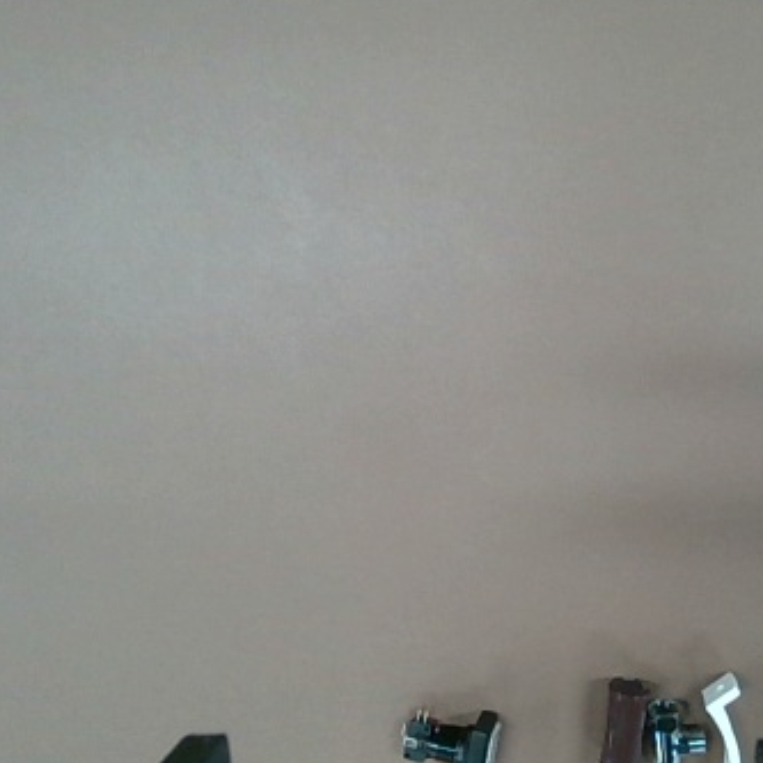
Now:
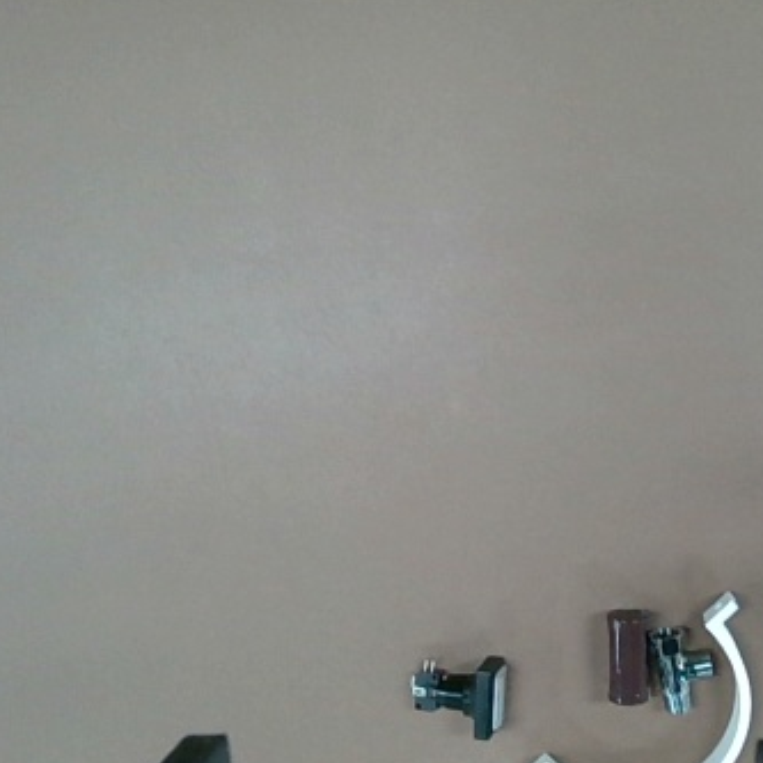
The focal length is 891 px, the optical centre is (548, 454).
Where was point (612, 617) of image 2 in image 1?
[613, 687]
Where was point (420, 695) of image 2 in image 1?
[411, 746]
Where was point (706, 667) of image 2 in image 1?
[700, 744]
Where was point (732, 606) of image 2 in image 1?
[734, 691]
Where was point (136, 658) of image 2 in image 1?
[115, 681]
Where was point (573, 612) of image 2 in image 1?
[574, 676]
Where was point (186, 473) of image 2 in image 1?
[186, 499]
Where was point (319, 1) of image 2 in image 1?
[378, 13]
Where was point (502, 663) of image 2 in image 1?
[497, 719]
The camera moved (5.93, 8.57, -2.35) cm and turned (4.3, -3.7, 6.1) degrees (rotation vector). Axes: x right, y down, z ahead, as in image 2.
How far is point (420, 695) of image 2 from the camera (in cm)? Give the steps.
In image 1: (411, 746)
Lens distortion: small
Without the rotation = (411, 746) rotated by (-4.3, 3.7, -6.1) degrees = (502, 830)
Shift in y = 830 - 695 = 135 px
Pixels from centre = 830 - 454 = 376 px
Depth = (focal length · move down - pixels from centre · move ahead) / shift = (891 · 8.57 - 376 · (-2.35)) / 135 = (7635.87 - (-883.6)) / 135 = 8519.47 / 135 = 63.1 cm
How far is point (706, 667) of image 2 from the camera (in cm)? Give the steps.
In image 1: (700, 744)
Lens distortion: small
Without the rotation = (700, 744) rotated by (-4.3, 3.7, -6.1) degrees = (800, 803)
Shift in y = 803 - 667 = 136 px
Pixels from centre = 803 - 454 = 349 px
Depth = (focal length · move down - pixels from centre · move ahead) / shift = (891 · 8.57 - 349 · (-2.35)) / 136 = (7635.87 - (-820.15)) / 136 = 8456.02 / 136 = 62.2 cm
